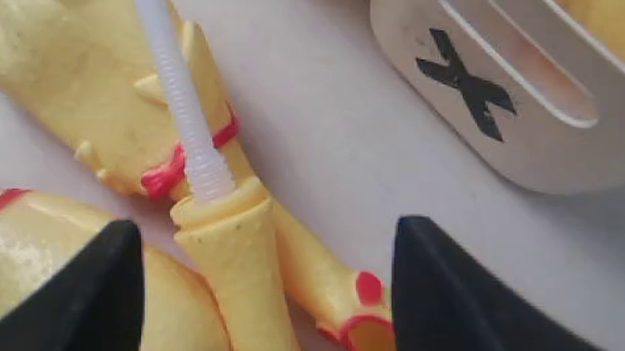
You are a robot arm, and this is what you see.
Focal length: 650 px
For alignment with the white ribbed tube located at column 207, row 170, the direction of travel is left.
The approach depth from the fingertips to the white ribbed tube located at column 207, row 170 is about 12.4 centimetres.
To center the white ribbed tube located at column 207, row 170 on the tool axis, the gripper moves 2.2 centimetres left and 4.5 centimetres down.
